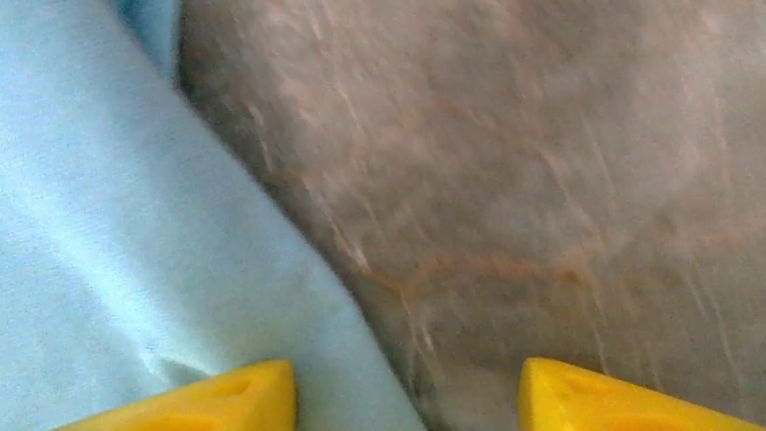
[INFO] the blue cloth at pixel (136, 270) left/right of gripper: left
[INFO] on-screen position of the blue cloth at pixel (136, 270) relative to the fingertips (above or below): above
